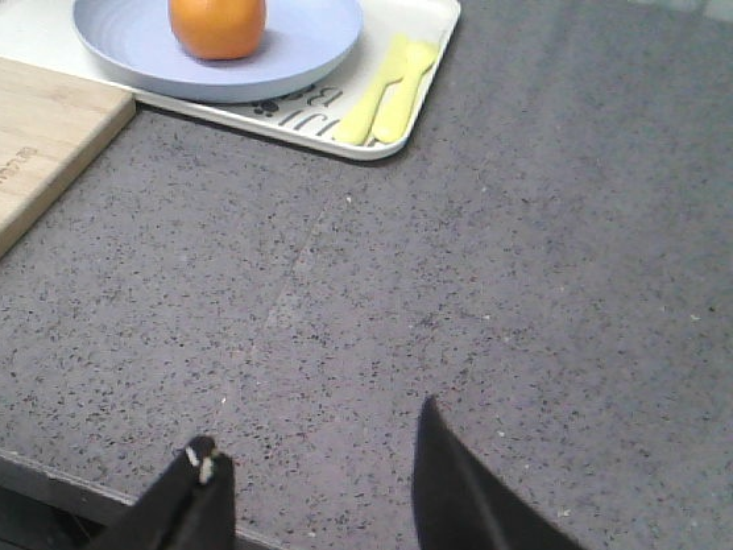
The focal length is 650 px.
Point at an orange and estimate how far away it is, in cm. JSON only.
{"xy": [215, 29], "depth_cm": 48.4}
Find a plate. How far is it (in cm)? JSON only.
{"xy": [309, 33], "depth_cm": 56.0}
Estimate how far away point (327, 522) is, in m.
0.279
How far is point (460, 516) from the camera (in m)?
0.086
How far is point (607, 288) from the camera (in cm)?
38.1
